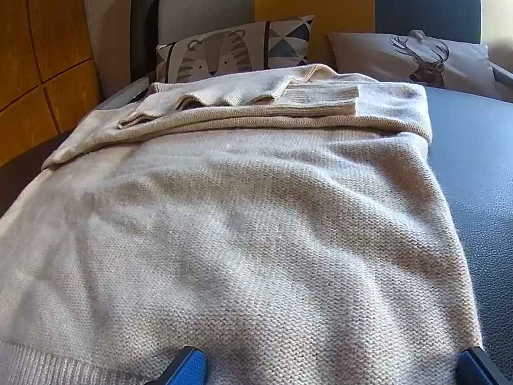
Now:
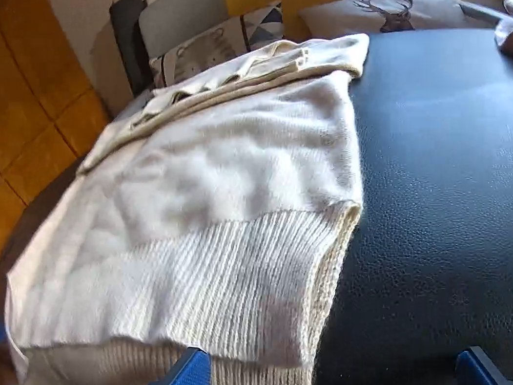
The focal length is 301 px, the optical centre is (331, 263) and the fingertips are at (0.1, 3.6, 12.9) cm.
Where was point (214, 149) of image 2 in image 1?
[239, 213]
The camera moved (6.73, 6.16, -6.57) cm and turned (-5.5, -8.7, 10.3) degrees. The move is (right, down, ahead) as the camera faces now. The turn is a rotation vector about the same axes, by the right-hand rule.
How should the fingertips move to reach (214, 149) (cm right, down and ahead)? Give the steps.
In image 1: (239, 213)
Lens distortion: too large to triangulate
Estimated depth ~ 23.0 cm
Right of the camera ~ -10.0 cm
Down from the camera ~ -9.8 cm
From the fingertips = (right, down, depth) - fingertips = (-10.0, -9.8, 23.0) - (0.1, 3.6, 12.9) = (-10.1, -13.4, 10.1) cm
If I closed now, would that point be between the fingertips? no
